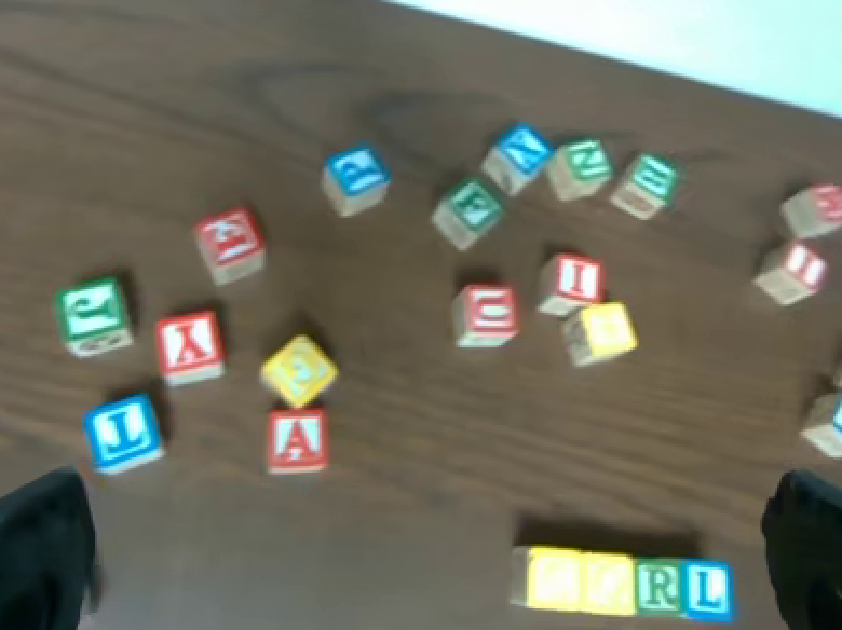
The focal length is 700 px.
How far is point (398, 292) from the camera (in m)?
0.445
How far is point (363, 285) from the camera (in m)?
0.442
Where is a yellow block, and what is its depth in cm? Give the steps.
Pixel: (296, 372)
Endpoints: (278, 352), (320, 393)
Span in pixels = sqrt((320 - 278)^2 + (393 - 352)^2) = 59 px
Physical span: about 3.2 cm
Distance = focal length * physical span / span in pixels = 700 * 3.2 / 59 = 38.0 cm
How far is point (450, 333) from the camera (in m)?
0.443
